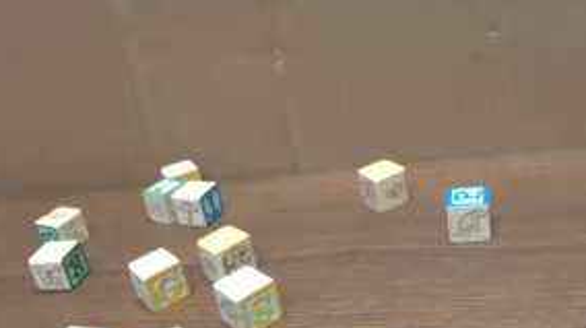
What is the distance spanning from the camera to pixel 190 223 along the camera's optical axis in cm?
59.4

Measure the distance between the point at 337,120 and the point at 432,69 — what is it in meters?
0.101

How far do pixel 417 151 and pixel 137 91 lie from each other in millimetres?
280

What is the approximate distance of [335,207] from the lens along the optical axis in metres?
0.575

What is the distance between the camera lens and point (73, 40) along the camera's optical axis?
2.166 ft

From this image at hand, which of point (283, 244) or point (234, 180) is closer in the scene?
point (283, 244)

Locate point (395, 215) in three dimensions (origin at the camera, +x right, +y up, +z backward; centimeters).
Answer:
(8.3, -4.2, -54.2)

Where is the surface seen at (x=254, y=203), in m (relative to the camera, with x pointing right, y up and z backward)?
(-0.034, -0.036, -0.615)

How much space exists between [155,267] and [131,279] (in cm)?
6.3

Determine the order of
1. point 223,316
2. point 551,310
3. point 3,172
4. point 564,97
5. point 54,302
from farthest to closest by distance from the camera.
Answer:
point 3,172 → point 564,97 → point 54,302 → point 223,316 → point 551,310

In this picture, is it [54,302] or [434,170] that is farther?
[434,170]

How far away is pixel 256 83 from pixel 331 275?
230 mm

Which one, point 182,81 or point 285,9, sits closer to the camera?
point 285,9

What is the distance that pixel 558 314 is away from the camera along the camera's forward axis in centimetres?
38.8

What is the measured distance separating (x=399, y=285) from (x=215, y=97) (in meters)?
0.289

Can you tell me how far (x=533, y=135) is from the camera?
599 mm

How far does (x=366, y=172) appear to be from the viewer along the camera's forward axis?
1.819 feet

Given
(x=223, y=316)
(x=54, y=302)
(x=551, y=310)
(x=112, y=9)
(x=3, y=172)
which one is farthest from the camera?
(x=3, y=172)

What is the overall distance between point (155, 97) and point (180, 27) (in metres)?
0.078

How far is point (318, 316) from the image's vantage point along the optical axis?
1.427 ft

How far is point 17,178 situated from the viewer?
746mm

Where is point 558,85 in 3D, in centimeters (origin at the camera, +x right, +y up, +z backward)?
(23.0, 6.8, -57.5)

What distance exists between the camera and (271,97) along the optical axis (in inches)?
25.15
